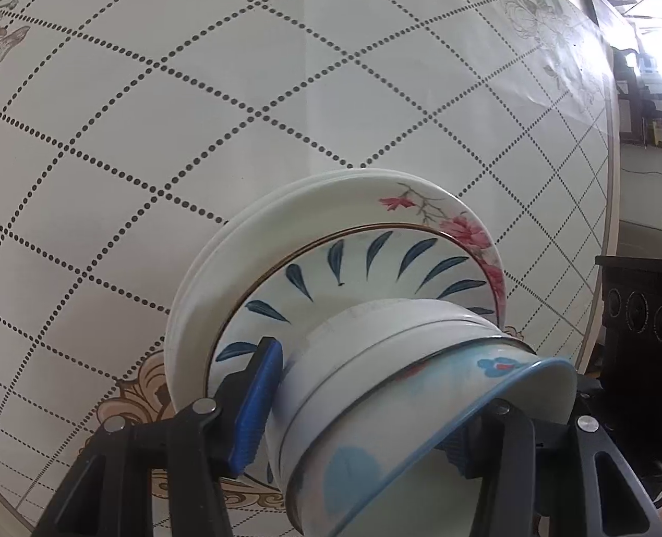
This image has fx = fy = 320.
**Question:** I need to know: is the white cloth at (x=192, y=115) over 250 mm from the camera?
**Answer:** No.

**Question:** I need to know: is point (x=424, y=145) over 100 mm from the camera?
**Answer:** Yes.

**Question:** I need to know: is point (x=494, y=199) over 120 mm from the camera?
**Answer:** Yes.

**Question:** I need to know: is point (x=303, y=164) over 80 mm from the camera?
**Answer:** Yes.

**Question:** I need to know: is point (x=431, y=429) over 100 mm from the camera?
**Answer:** No.

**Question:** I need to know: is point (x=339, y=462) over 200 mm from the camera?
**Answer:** No.

